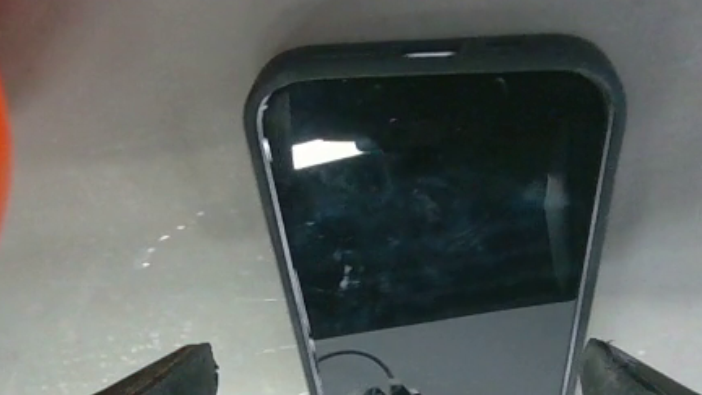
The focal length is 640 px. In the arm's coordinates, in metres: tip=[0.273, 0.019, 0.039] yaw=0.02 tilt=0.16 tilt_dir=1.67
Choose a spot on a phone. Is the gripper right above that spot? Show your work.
Phone: at (434, 176)
Going straight down, the gripper lands at: (395, 314)
Offset right in the picture ≈ 0.009 m
Offset up in the picture ≈ 0.041 m
Picture right, in the arm's axes = (cos(yaw), sin(yaw)) = (cos(0.02), sin(0.02)) = (1.000, 0.020)
Picture up, in the arm's axes = (-sin(yaw), cos(yaw)) = (-0.020, 1.000)
Move = offset right * picture right + offset up * picture up = 0.009 * (1.000, 0.020) + 0.041 * (-0.020, 1.000) = (0.008, 0.041) m
Goal = tip + move = (0.273, 0.019) + (0.008, 0.041) = (0.281, 0.060) m
Length of the move = sqrt(0.008^2 + 0.041^2) = 0.042 m
Lined up (within 0.02 m)? 0.042 >= 0.02, so no
